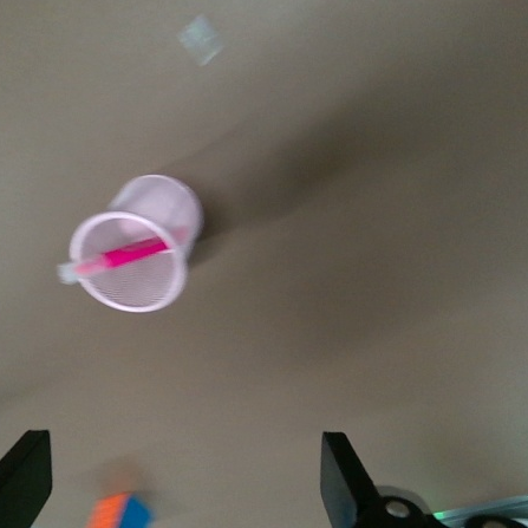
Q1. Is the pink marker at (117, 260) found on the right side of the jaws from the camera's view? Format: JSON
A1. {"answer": false}

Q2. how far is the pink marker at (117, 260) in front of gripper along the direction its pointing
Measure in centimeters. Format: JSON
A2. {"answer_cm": 21.6}

